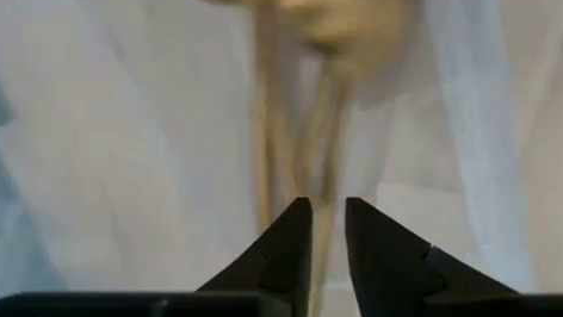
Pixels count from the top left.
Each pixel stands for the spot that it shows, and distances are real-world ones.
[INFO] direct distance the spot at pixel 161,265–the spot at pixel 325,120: 138 millimeters
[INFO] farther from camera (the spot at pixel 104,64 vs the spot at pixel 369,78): the spot at pixel 104,64
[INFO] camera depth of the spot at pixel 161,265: 225 millimeters
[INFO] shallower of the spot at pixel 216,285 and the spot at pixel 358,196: the spot at pixel 216,285
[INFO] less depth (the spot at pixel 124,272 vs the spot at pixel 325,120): the spot at pixel 325,120
